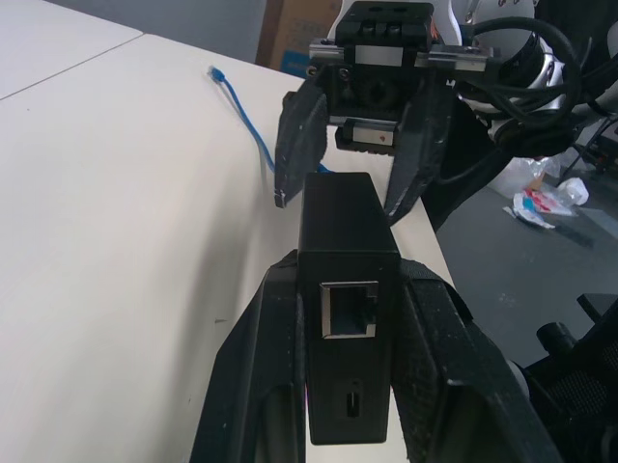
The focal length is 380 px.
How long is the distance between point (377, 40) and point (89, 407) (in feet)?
0.624

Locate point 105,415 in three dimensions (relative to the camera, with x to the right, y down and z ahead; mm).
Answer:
(-82, 74, 151)

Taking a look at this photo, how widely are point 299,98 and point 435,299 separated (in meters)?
0.115

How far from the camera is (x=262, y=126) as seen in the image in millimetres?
416

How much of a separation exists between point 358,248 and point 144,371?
0.140 meters

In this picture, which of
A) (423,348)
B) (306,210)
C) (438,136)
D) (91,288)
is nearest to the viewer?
(423,348)

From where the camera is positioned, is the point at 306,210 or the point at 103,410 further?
the point at 103,410

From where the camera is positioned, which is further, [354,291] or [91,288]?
[91,288]

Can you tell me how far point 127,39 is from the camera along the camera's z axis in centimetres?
53.0

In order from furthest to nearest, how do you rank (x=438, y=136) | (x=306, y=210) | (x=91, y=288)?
(x=91, y=288) → (x=438, y=136) → (x=306, y=210)

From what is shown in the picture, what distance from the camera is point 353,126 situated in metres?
0.174

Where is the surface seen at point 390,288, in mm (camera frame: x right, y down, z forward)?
(16, 11, 75)

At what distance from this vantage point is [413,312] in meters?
0.070

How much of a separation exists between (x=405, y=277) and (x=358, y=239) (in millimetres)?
12

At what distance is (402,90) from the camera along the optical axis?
6.45 inches

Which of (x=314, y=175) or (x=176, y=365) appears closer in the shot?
(x=314, y=175)

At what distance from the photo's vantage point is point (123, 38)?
0.529m

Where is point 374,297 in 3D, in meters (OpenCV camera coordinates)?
(0.013, 0.013, 0.076)

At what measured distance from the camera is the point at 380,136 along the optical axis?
173 millimetres

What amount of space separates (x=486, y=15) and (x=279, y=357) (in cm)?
24.5

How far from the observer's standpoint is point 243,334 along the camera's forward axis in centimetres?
6.8

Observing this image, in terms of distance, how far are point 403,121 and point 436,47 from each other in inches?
1.50

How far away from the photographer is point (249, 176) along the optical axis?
0.331 metres
